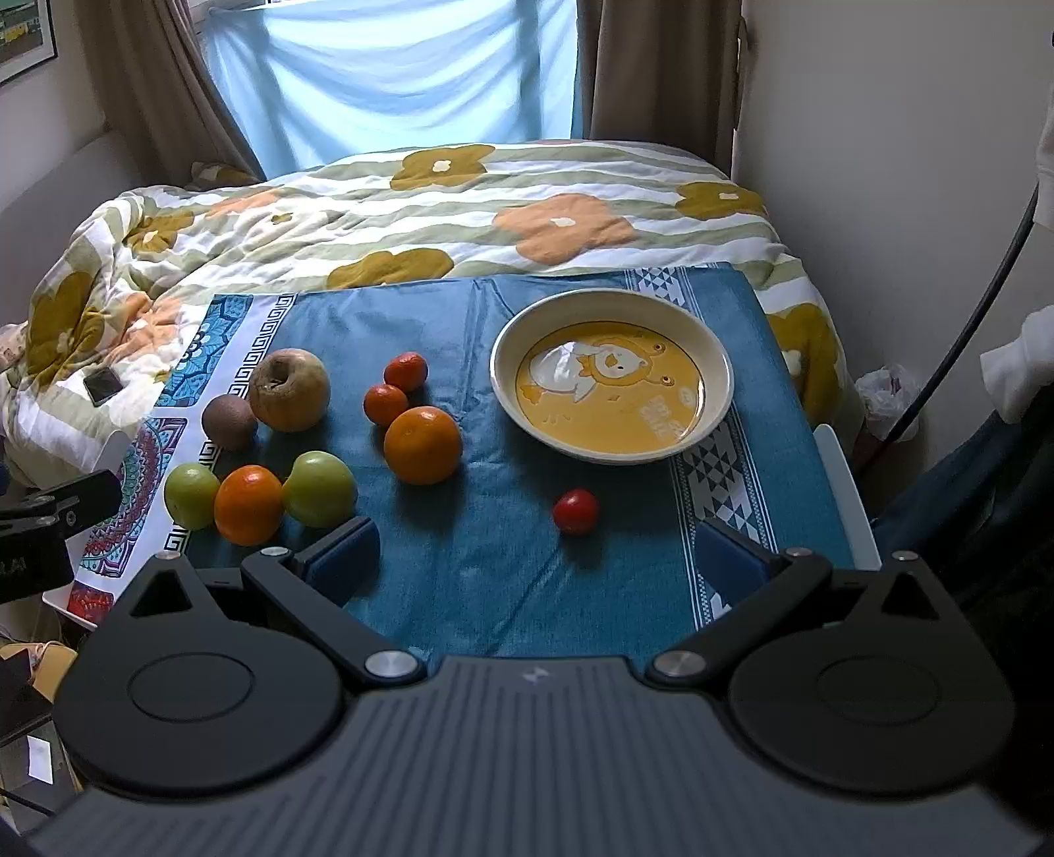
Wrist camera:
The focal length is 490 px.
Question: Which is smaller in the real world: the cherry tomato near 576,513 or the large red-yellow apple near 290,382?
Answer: the cherry tomato

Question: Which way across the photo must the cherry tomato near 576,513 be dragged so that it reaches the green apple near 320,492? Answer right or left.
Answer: left

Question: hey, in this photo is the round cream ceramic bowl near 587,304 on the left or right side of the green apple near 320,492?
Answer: right

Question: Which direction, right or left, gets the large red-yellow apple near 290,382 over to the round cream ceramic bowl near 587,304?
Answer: right

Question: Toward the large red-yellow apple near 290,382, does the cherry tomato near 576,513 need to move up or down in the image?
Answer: up

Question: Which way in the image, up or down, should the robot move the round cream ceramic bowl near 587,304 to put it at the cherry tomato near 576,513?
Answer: down

